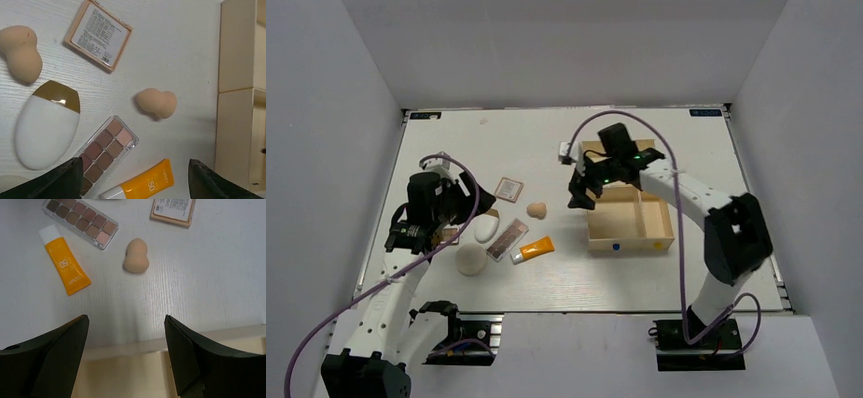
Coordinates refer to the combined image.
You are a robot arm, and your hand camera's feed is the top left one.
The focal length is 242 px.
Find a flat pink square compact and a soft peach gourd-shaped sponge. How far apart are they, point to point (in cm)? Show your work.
Flat pink square compact: at (97, 33), depth ≈ 30.1 cm
Soft peach gourd-shaped sponge: at (157, 103), depth ≈ 33.0 cm
Gap in the image plane ≈ 11.3 cm
Depth gap = 33.0 - 30.1 = 2.9 cm
Total distance = sqrt(gap in the image plane^2 + depth gap^2) = sqrt(11.3^2 + 2.9^2) = 11.7 cm
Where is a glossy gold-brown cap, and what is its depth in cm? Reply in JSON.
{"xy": [62, 95], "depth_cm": 26.9}
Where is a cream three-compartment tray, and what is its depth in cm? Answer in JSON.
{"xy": [233, 48], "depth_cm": 40.1}
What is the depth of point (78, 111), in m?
0.282
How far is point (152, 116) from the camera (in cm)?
35.9
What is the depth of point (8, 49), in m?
0.238
